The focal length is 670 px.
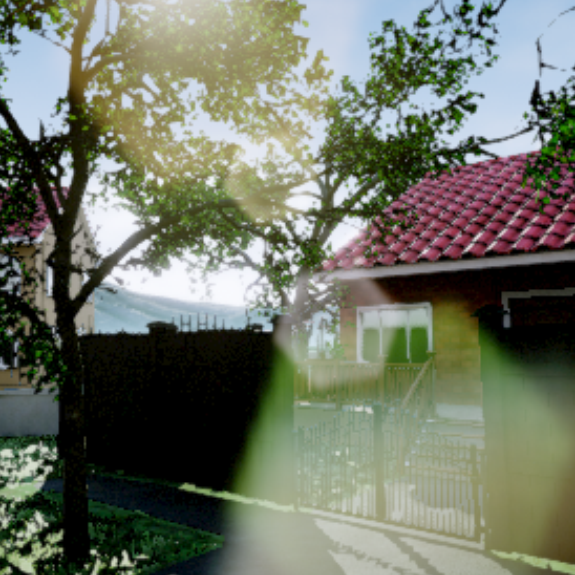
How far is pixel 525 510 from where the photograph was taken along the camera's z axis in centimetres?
719

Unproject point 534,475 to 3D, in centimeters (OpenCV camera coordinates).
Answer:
(259, 194, 713)

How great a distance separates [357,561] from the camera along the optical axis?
7379 millimetres

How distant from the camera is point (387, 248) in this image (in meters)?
15.3

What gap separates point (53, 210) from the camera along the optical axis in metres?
7.93

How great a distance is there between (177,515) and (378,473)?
287 centimetres

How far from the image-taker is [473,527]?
8.33 meters

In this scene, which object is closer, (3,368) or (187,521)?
(187,521)

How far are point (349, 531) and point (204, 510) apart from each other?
2.24 m

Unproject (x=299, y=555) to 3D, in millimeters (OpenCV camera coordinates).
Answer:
(139, 2927, 7641)

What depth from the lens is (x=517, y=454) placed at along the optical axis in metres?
7.26

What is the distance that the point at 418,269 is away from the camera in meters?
13.9

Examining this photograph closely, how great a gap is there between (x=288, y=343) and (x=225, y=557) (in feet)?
9.88

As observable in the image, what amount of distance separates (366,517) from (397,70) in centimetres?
2404

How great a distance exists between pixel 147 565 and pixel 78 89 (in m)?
5.23

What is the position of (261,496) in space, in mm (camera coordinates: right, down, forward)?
(-360, 2947, 9830)

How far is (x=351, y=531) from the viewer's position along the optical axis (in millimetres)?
8437

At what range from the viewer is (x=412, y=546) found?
25.6 ft

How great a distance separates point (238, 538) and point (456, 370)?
7.06 meters
